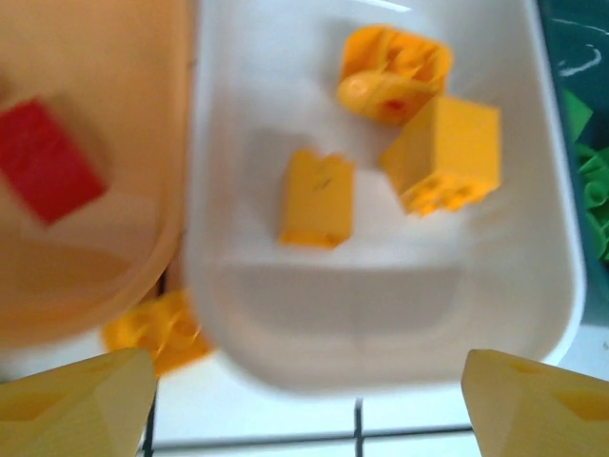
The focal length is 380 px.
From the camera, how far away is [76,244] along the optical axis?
177 millimetres

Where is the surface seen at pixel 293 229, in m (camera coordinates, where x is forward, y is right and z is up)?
(0.173, -0.004, 0.000)

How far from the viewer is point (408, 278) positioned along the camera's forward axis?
0.687 feet

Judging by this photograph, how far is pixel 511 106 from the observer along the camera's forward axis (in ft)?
0.641

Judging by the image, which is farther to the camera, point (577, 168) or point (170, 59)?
point (170, 59)

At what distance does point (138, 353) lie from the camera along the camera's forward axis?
87mm

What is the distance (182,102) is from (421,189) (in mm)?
110

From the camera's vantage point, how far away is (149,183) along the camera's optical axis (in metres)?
0.191

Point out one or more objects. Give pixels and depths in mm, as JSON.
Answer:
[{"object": "orange tray", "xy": [114, 95], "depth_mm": 197}, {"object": "stray yellow-orange brick", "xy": [157, 331], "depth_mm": 159}, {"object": "white tray", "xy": [238, 314], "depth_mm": 187}, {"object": "red brick", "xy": [48, 162], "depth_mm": 163}]

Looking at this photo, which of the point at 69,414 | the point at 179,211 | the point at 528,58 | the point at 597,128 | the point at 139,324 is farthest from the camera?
the point at 597,128

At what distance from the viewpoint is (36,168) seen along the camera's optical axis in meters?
0.161

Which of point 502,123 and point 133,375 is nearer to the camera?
point 133,375

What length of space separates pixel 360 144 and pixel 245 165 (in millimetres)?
69

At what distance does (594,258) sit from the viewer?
6.33 inches

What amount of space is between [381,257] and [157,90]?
0.152 m

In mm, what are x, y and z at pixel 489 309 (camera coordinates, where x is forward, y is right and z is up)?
(208, 104, -44)

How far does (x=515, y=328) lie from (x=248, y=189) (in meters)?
0.143

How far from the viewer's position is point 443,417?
198mm
